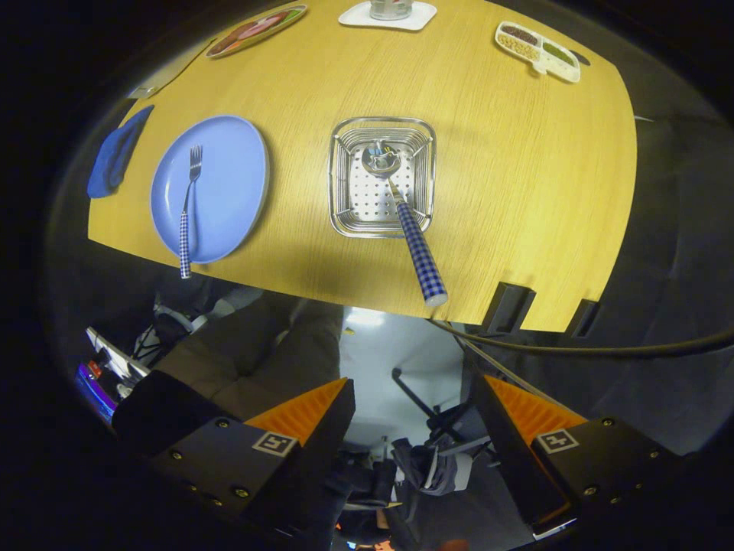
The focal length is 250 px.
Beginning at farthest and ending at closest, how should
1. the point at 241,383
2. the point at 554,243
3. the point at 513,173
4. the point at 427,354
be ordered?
the point at 427,354 → the point at 241,383 → the point at 554,243 → the point at 513,173

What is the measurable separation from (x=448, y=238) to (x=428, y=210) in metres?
0.05

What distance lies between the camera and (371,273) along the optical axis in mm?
309

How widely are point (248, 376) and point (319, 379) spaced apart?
0.13 metres

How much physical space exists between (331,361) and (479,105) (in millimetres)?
593

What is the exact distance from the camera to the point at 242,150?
0.25 metres

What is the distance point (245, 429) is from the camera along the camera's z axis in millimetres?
73

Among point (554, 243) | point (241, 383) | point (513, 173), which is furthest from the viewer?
point (241, 383)

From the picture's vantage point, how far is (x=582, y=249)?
0.904ft

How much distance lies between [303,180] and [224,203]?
0.11 meters

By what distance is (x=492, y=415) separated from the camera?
0.10 meters

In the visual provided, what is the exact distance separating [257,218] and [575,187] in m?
0.42

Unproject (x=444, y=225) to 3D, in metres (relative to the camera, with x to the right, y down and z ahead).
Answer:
(0.090, -0.069, 0.281)

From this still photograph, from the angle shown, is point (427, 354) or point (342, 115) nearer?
point (342, 115)

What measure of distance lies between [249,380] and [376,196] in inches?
14.43

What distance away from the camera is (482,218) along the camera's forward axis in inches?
10.80

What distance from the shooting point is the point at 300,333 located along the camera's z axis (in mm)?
589

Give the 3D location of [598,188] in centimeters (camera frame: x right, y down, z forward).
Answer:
(33.8, -16.3, 23.6)

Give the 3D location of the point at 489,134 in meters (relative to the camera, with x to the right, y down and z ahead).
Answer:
(0.137, -0.201, 0.232)

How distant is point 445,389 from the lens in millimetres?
1206

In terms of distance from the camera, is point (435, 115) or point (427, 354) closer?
point (435, 115)

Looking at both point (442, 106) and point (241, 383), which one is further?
point (241, 383)

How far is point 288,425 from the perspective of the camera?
0.292 ft
